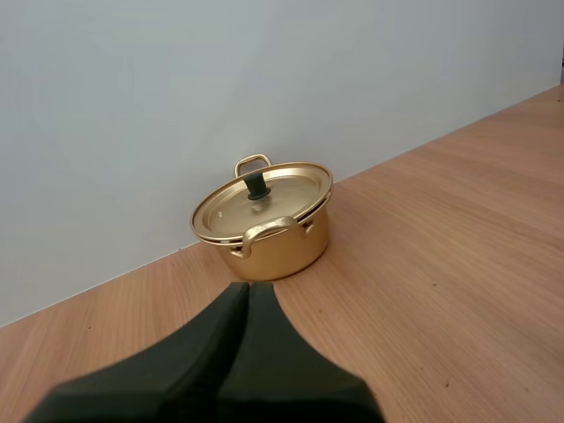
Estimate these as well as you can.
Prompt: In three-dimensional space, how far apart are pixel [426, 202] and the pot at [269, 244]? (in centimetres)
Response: 21.7 centimeters

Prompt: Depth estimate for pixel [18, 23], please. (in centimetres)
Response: 34.6 centimeters

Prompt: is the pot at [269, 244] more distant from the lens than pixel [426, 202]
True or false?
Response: False

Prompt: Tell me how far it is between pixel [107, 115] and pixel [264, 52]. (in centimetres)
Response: 20.8 centimeters

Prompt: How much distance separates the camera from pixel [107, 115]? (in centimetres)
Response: 40.6 centimeters

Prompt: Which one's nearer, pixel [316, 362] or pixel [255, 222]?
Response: Pixel [316, 362]

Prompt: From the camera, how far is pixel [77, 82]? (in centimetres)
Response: 38.3 centimeters

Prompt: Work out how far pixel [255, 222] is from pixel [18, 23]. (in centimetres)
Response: 31.4 centimeters

